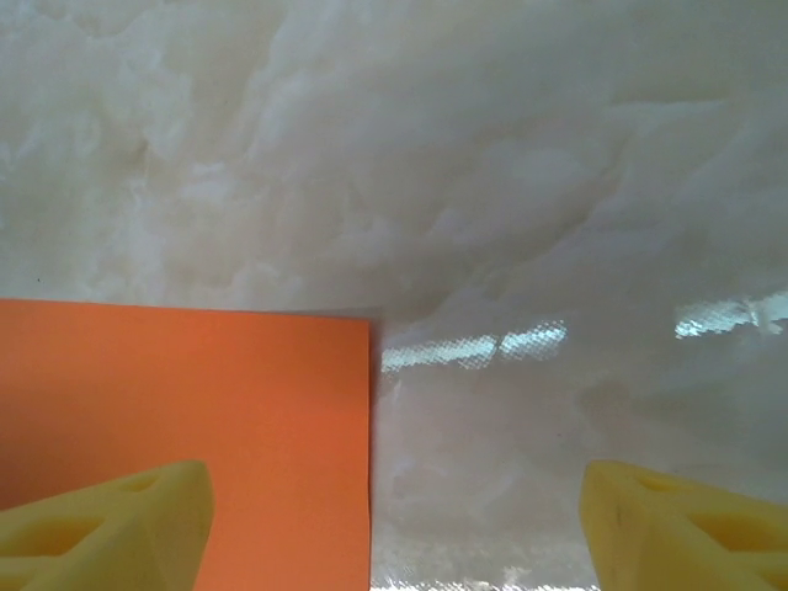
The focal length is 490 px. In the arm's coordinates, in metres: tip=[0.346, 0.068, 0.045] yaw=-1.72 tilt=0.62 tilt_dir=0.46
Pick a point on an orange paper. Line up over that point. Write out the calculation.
Orange paper: at (116, 390)
Where the gripper would land: (448, 441)
Error right in the picture ≈ -0.118 m
Error up in the picture ≈ 0.006 m
Picture right, in the arm's axes = (cos(yaw), sin(yaw)) = (cos(-1.72), sin(-1.72)) = (-0.149, -0.989)
Picture up, in the arm's axes = (-sin(yaw), cos(yaw)) = (0.989, -0.149)
Move = error right × picture right + error up × picture up = -0.118 × (-0.149, -0.989) + 0.006 × (0.989, -0.149) = (0.024, 0.116) m
Target = tip + move = (0.346, 0.068) + (0.024, 0.116) = (0.370, 0.184) m
Distance to move = √(0.024² + 0.116²) = 0.118 m
Lined up before the move (within 0.02 m)? 0.118 ≥ 0.02, so no
